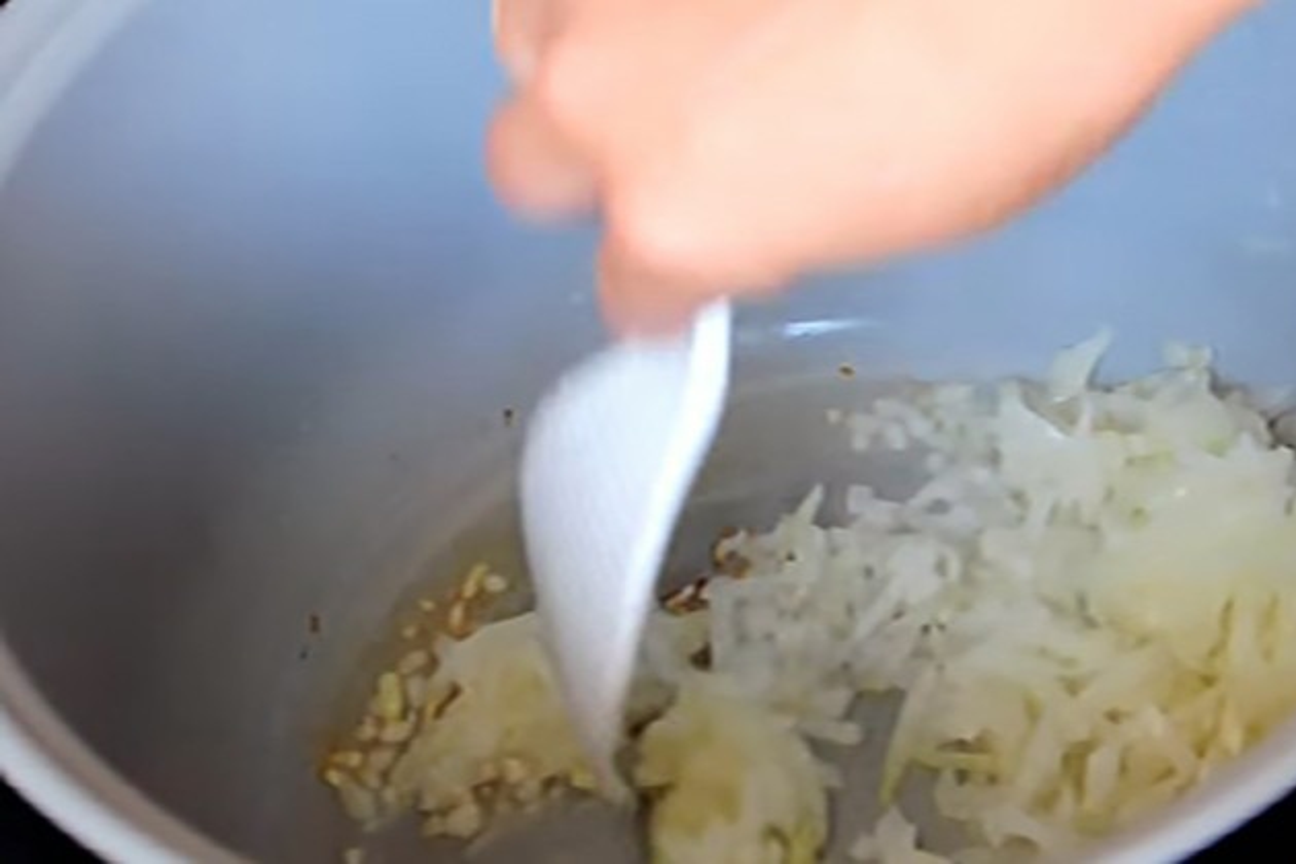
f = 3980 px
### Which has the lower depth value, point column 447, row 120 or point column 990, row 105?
Point column 990, row 105.

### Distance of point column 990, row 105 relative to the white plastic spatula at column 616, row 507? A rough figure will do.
Around 184 mm.

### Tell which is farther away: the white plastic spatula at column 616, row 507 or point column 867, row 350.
Point column 867, row 350.

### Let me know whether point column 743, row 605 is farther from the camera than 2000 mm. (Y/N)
N.

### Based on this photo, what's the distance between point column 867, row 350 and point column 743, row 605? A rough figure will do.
Around 97 mm.

